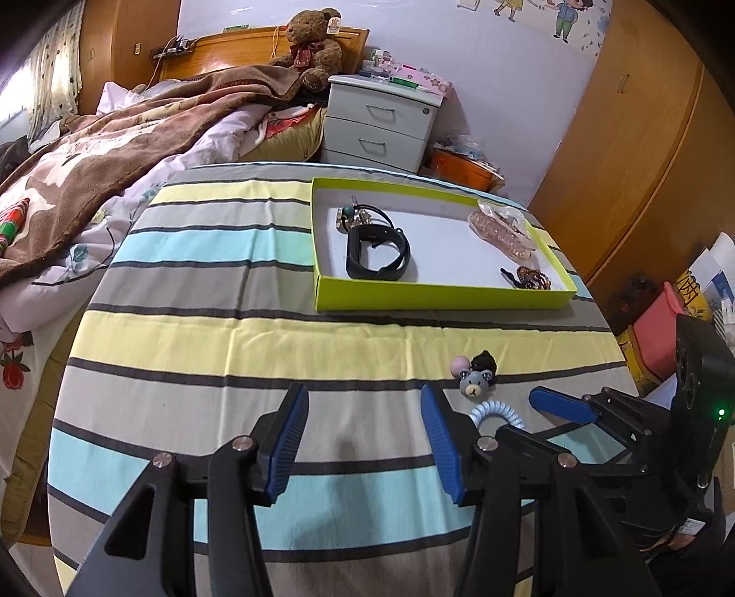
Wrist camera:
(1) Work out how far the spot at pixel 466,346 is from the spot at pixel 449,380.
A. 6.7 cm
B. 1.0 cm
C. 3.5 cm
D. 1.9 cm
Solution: C
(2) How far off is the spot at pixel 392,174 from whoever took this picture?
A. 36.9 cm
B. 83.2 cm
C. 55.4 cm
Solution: A
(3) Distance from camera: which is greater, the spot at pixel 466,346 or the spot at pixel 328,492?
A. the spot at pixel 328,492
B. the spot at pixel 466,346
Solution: B
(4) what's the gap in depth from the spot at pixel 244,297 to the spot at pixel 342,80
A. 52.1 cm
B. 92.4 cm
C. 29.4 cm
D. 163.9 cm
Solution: A
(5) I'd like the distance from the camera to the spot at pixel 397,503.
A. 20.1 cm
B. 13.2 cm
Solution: B
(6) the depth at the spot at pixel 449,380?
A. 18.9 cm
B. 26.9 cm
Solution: A
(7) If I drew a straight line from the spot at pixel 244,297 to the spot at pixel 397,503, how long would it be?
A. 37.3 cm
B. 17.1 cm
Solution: B
